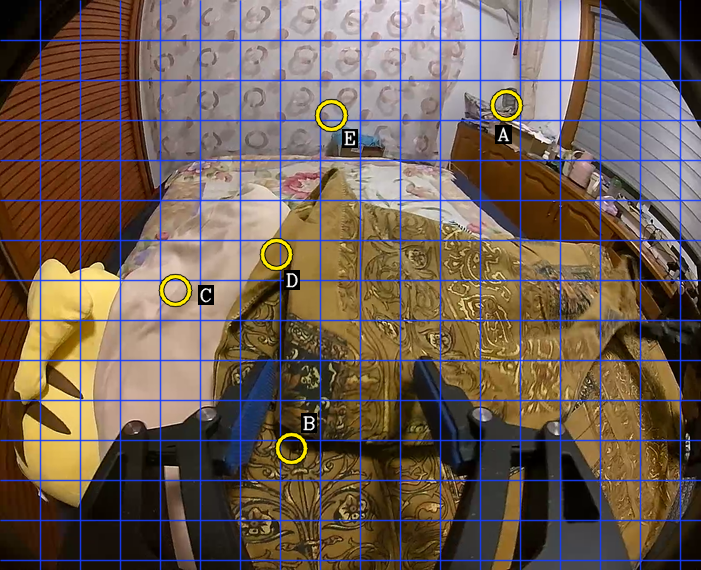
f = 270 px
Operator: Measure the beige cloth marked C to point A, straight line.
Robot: 2575 millimetres
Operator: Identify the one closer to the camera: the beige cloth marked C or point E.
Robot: The beige cloth marked C
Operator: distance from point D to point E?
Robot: 1868 millimetres
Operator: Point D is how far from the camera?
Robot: 148 millimetres
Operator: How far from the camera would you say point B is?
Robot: 108 millimetres
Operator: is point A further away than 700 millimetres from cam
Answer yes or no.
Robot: Yes
